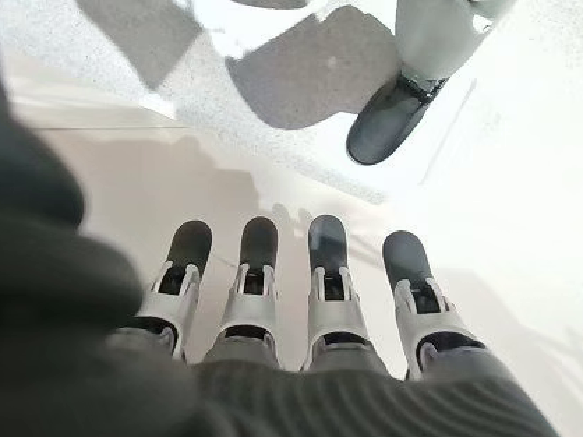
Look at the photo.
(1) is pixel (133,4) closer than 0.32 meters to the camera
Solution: no
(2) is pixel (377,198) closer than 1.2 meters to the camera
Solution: yes
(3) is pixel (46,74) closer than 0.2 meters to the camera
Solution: no
